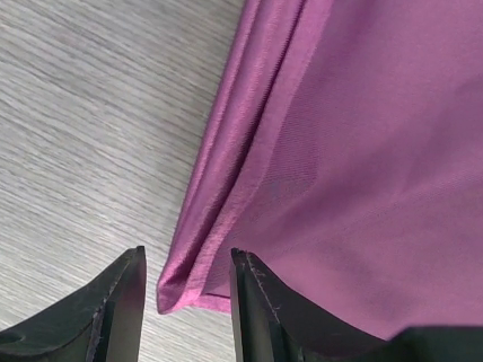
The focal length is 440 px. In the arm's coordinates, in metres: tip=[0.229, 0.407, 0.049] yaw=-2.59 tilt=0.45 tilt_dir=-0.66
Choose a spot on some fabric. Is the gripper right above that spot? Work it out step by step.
Fabric: pixel (377, 158)
Spot straight below the gripper: (198, 233)
Error right in the image ≈ 0.061 m
Error up in the image ≈ 0.031 m
Image right, in the arm's axes = (cos(yaw), sin(yaw)) = (cos(-2.59), sin(-2.59)) = (-0.852, -0.524)
Image up, in the arm's axes = (-sin(yaw), cos(yaw)) = (0.524, -0.852)
Move = error right · image right + error up · image up = 0.061 · (-0.852, -0.524) + 0.031 · (0.524, -0.852) = (-0.036, -0.058) m
New position = tip + move = (0.229, 0.407) + (-0.036, -0.058) = (0.193, 0.349) m
Length of the move = √((-0.036)² + (-0.058)²) = 0.068 m
Lined up (within 0.02 m)? 0.068 ≥ 0.02, so no
